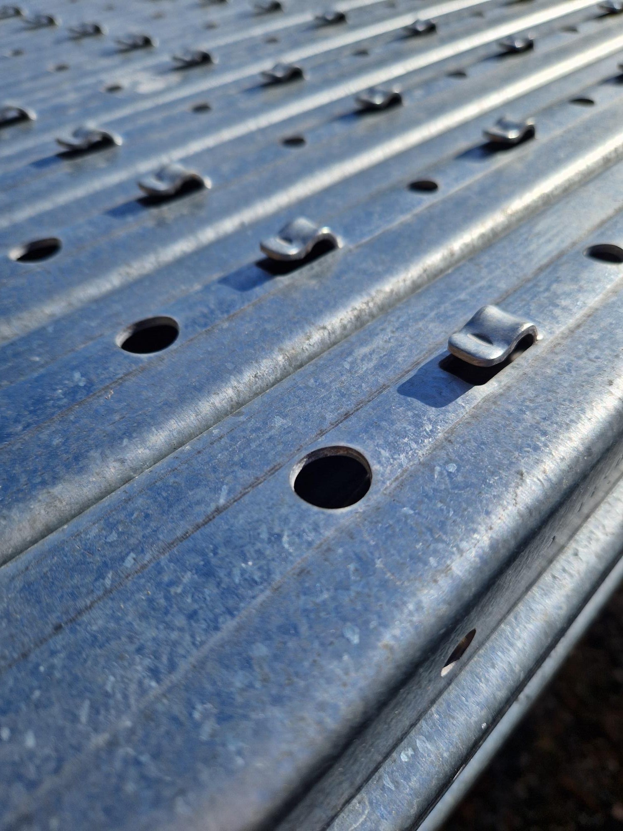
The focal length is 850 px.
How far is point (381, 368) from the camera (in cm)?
21.2
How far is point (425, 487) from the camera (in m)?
0.180
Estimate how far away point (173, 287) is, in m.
0.254
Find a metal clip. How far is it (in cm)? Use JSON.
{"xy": [490, 336], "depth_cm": 20.3}
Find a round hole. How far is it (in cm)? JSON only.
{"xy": [332, 478], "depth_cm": 20.0}
